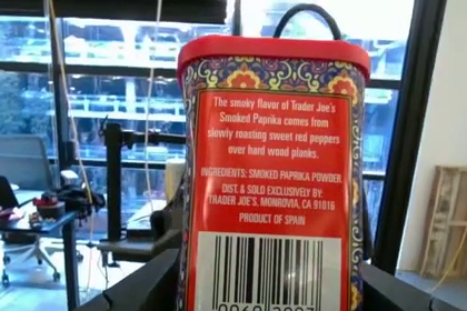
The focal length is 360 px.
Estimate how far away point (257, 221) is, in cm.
7.7
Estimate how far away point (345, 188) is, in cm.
7.9
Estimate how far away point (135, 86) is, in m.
3.111
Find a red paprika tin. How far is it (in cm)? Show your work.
Pixel: (267, 211)
Edge pixels: (184, 216), (361, 218)
Size in pixels = √((361 − 184)² + (218 − 216)²) = 177 px
Physical size ≈ 3.9 cm
Distance = focal length × physical size ÷ size in pixels = 360 × 3.9 ÷ 177 = 7.9 cm
